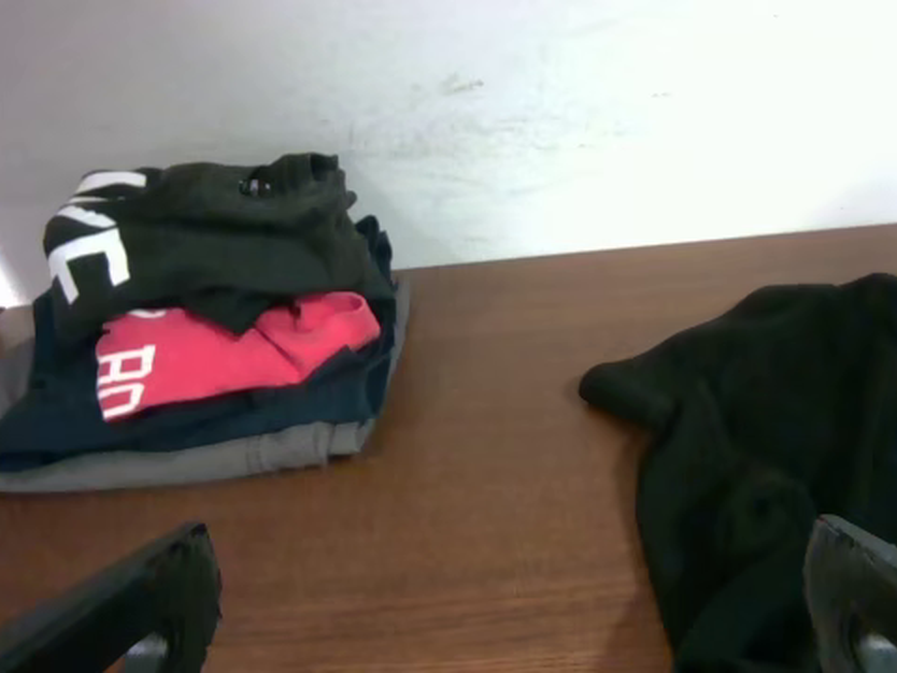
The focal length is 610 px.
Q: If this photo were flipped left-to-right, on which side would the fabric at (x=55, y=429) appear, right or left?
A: Right.
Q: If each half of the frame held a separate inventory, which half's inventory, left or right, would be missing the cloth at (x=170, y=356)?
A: Right.
